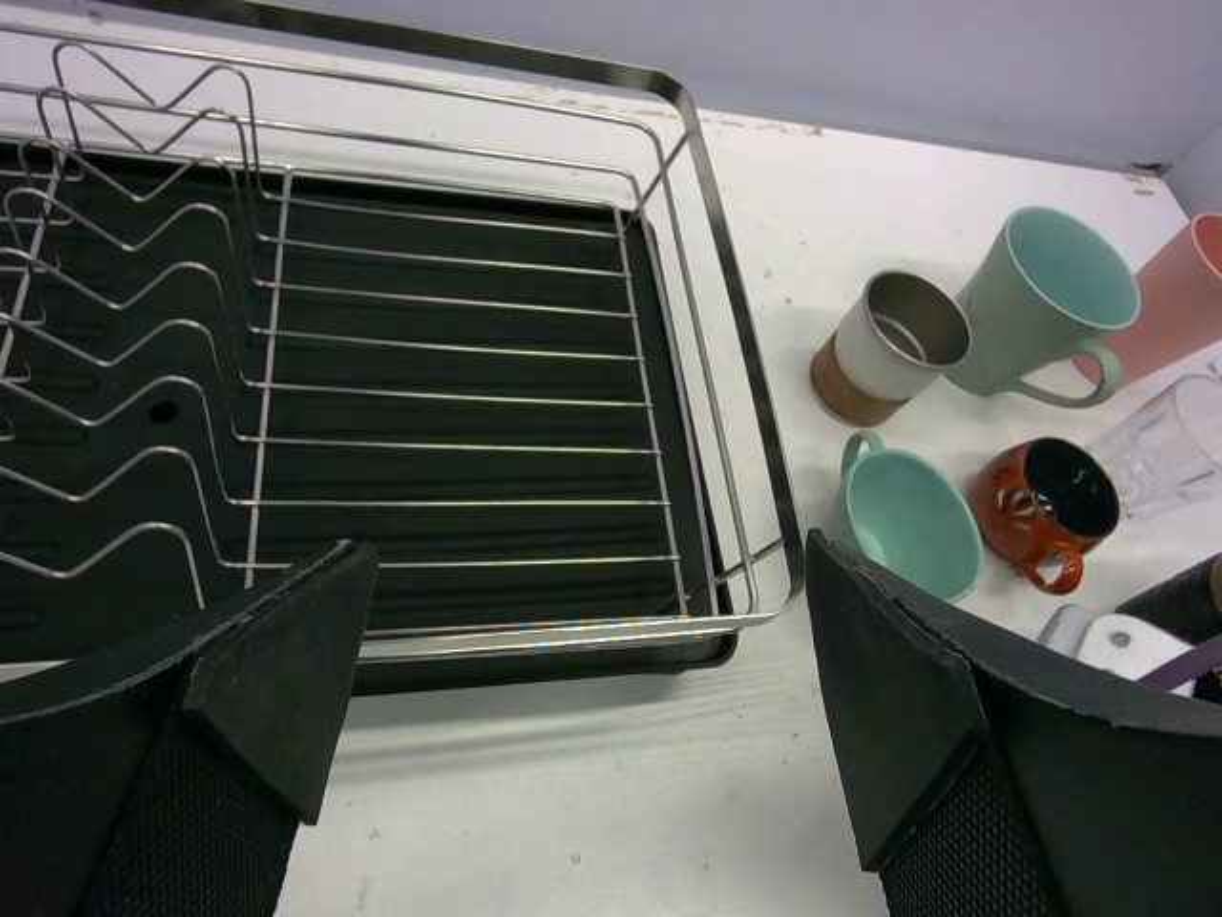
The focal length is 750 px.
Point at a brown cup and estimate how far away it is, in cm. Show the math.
Position in the image: (1045, 505)
Opposite edges: (1004, 556), (1091, 457)
Size in pixels = √((1091 - 1004)² + (556 - 457)²) = 132 px
Actual size ≈ 8.8 cm
Distance = focal length · actual size / size in pixels = 750 · 8.8 / 132 = 50.0 cm
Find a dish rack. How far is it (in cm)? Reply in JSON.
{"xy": [329, 300], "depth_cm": 40.7}
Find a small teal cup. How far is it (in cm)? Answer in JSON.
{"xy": [902, 514], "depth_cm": 46.3}
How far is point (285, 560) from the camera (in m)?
0.342
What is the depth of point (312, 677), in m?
0.122
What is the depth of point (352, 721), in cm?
34.8
